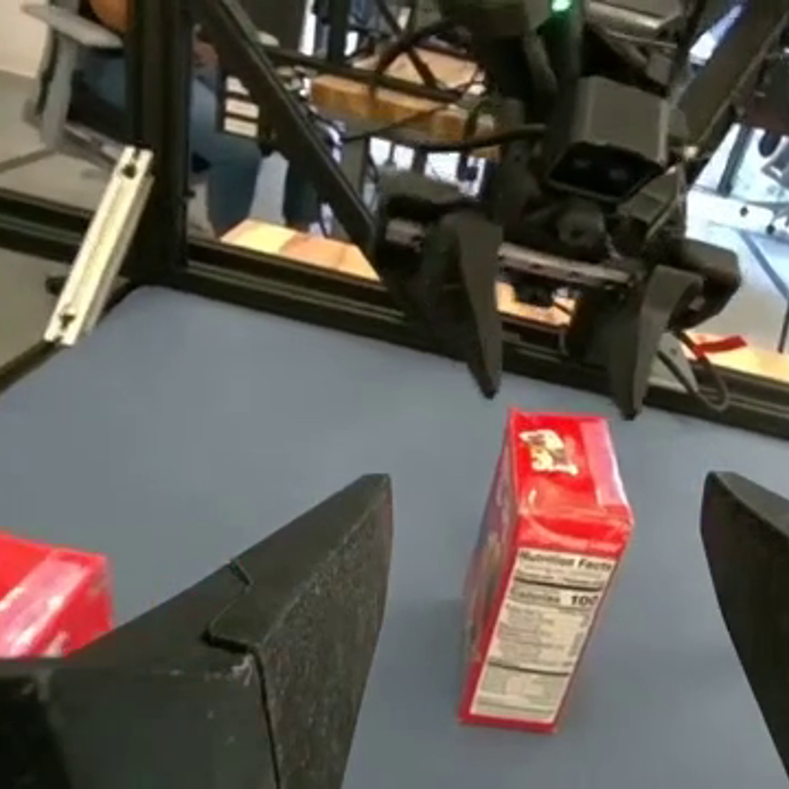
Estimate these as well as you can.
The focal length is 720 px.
[INFO] end effector advance needed to reach the box at (557, 518): 12.2 centimetres
